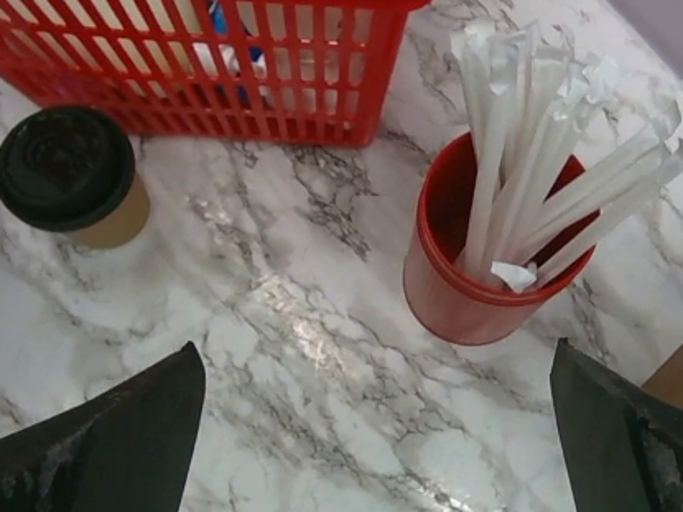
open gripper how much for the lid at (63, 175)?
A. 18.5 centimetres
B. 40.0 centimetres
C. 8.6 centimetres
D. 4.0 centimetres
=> C.
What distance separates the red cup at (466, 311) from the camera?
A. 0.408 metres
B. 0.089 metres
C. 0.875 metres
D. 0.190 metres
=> A.
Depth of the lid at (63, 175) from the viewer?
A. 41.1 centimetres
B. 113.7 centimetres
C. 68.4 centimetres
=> A.
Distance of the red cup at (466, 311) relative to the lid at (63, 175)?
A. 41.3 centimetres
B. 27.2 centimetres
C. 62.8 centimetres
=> B.
